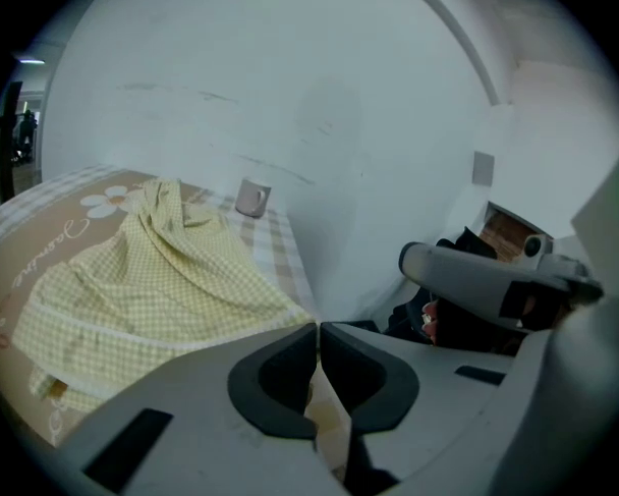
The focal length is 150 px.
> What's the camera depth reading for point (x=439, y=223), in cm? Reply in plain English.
82.7 centimetres from the camera.
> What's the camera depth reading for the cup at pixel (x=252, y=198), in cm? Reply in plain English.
37.8 centimetres from the camera.
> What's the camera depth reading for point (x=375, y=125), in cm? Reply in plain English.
45.1 centimetres from the camera.
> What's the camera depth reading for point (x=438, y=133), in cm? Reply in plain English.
49.9 centimetres from the camera.
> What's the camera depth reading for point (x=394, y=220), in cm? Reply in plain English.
71.1 centimetres from the camera.
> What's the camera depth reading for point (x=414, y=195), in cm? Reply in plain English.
65.8 centimetres from the camera.
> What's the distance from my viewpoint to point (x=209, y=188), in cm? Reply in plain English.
Looks like 43.8 centimetres.
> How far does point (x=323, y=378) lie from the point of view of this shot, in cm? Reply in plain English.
I'd say 13.9 centimetres.
